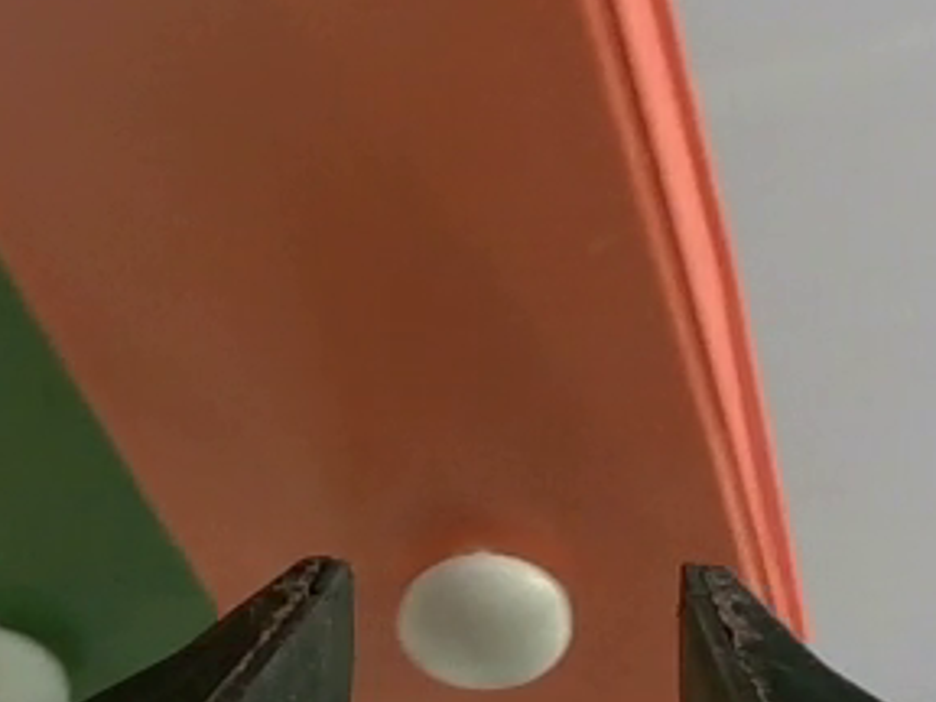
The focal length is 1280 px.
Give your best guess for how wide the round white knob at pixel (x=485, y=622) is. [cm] about 2.3 centimeters
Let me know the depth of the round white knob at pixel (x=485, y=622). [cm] about 16.6 centimeters
